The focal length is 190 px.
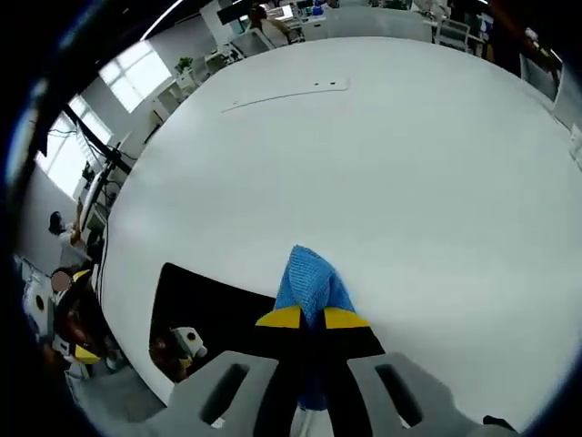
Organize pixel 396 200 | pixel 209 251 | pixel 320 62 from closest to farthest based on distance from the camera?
1. pixel 396 200
2. pixel 209 251
3. pixel 320 62

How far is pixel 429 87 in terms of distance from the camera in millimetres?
235

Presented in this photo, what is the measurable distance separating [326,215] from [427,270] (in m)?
0.107

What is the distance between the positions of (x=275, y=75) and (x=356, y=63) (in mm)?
204

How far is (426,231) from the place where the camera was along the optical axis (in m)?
0.146

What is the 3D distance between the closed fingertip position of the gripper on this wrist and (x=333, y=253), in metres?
0.047

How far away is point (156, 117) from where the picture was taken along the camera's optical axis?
3.129 meters

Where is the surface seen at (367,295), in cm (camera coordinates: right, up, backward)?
(5.3, -5.9, -13.9)

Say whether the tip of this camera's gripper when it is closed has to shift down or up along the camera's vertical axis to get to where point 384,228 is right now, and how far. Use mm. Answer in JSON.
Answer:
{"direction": "up", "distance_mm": 49}

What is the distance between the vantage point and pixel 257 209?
204 millimetres

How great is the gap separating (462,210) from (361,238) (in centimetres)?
11.4

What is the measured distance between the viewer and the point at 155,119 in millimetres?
3119

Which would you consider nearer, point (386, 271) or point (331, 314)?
point (331, 314)

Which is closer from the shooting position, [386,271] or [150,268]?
[386,271]

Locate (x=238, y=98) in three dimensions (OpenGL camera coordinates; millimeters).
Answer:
(-146, 287, -365)

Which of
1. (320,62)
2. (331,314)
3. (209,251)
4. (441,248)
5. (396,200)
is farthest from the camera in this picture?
(320,62)

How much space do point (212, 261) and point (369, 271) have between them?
159mm

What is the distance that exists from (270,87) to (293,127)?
0.633 ft

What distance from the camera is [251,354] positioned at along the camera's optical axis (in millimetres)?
61

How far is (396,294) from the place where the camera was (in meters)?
0.132

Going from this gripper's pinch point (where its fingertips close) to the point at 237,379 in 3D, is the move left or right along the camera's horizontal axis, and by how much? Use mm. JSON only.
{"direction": "left", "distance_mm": 34}

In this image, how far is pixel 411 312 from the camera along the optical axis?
0.122m

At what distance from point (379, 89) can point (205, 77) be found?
13.104 ft

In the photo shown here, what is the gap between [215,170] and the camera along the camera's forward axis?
258mm

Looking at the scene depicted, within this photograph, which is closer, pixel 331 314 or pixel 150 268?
pixel 331 314

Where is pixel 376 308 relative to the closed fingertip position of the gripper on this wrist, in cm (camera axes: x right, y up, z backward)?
(4.8, -1.3, -0.5)

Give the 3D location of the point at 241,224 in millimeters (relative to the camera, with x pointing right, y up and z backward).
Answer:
(-65, -3, -202)
